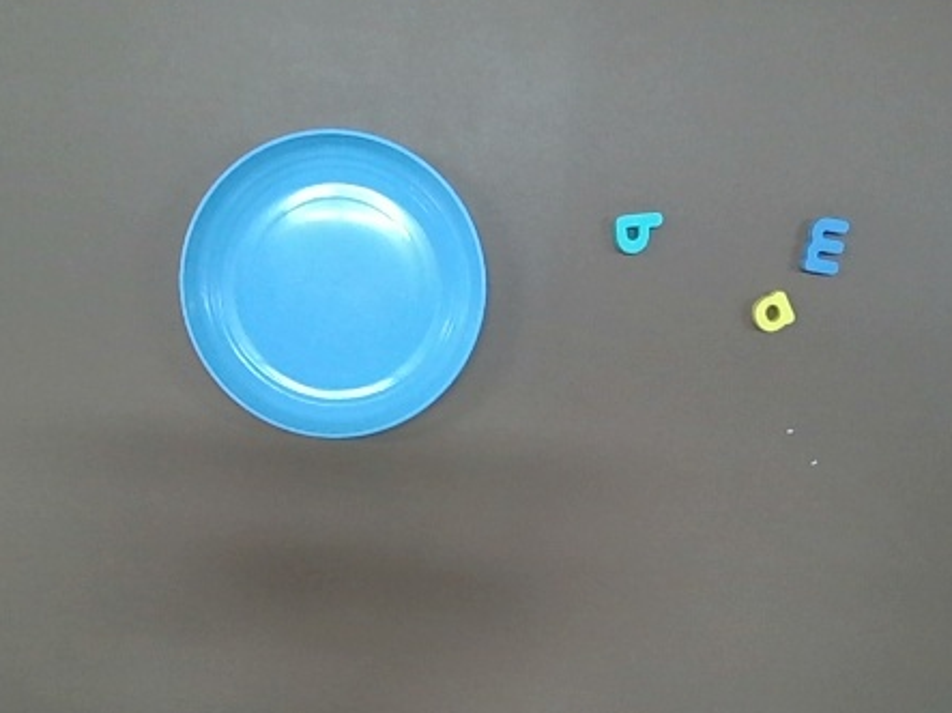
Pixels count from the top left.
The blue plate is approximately eight inches in width.
